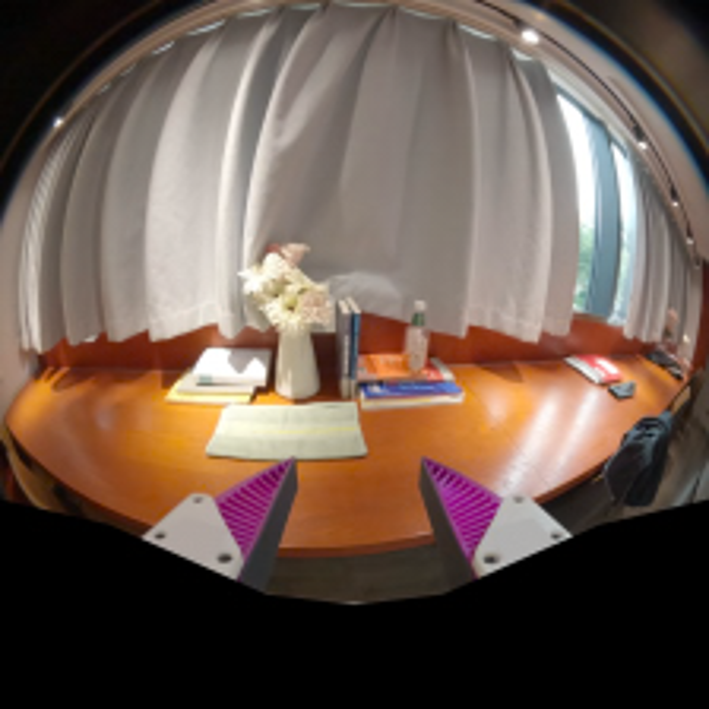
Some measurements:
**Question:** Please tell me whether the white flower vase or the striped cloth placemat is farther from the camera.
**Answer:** The white flower vase.

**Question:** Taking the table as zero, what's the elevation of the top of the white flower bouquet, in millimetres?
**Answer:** Approximately 383 mm.

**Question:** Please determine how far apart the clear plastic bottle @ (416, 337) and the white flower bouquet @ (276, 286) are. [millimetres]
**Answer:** Approximately 388 mm.

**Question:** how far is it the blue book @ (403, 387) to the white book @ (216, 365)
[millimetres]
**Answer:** Approximately 545 mm.

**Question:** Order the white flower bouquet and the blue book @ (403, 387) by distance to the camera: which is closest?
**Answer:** The white flower bouquet.

